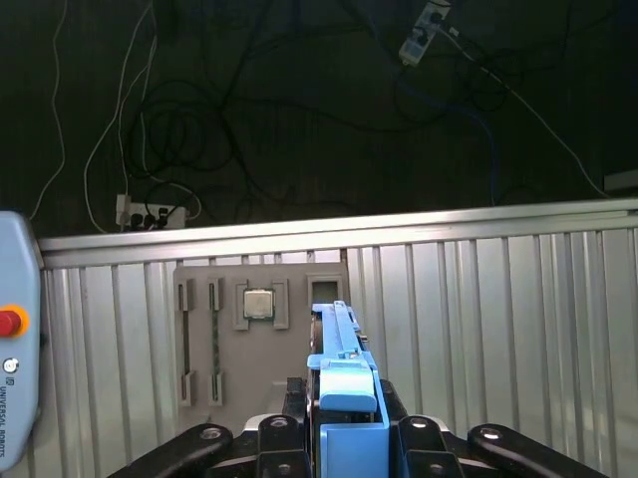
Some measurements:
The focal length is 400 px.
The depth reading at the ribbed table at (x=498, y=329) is 48.7 cm.
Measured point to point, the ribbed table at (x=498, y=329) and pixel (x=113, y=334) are 47.6 cm apart.
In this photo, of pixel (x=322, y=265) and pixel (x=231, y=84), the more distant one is pixel (x=231, y=84).
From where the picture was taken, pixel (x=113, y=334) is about 47.9 cm away.
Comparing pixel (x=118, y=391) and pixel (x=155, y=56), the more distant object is pixel (x=155, y=56).
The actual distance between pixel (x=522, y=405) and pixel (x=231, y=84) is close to 123.3 cm.
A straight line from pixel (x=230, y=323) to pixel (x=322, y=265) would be 12.9 cm long.
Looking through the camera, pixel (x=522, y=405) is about 48.8 cm away.
